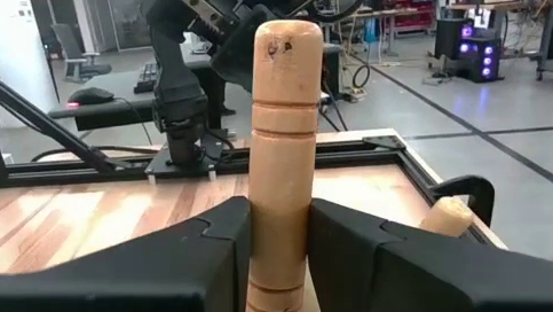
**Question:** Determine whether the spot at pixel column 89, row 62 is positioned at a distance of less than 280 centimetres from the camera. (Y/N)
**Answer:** N

